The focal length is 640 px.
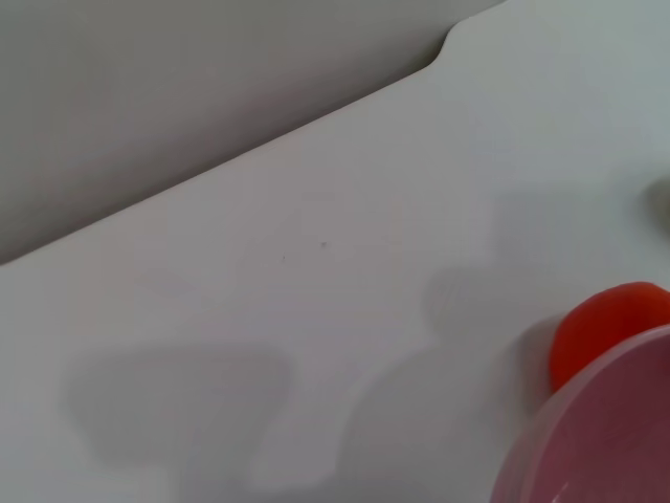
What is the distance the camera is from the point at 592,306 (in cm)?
30.7

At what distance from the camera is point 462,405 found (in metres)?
0.314

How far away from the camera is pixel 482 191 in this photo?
390 mm

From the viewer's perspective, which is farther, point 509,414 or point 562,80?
point 562,80

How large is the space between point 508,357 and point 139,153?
23.4 cm

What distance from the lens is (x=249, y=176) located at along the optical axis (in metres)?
0.381

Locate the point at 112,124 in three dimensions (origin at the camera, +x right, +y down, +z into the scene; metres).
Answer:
(-0.115, -0.070, 0.343)

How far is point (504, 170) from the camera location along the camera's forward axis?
40.1 cm

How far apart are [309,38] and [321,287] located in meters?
0.156

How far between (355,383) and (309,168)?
140 millimetres

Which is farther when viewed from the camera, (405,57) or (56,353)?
(405,57)

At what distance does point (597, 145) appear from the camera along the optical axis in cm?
42.1

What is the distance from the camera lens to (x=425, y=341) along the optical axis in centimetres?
33.1

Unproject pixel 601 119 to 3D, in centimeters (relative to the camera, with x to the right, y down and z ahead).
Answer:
(18.5, -9.1, 43.5)

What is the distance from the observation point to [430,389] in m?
0.316

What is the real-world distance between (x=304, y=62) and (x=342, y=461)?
0.243m
